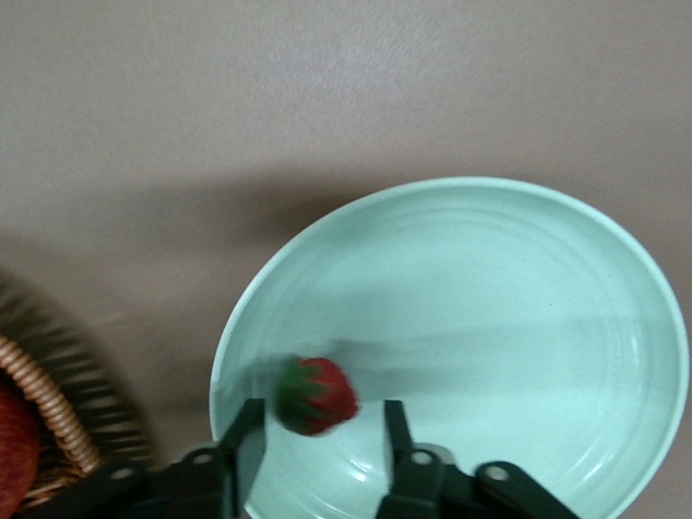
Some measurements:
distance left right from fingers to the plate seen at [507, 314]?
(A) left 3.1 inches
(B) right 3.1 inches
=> B
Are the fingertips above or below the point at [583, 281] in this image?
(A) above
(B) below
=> B
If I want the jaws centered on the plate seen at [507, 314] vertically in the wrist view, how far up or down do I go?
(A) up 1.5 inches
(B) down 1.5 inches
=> A
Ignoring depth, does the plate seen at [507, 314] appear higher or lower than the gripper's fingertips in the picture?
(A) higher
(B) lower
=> A
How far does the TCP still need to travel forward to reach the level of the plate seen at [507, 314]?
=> 0.8 inches
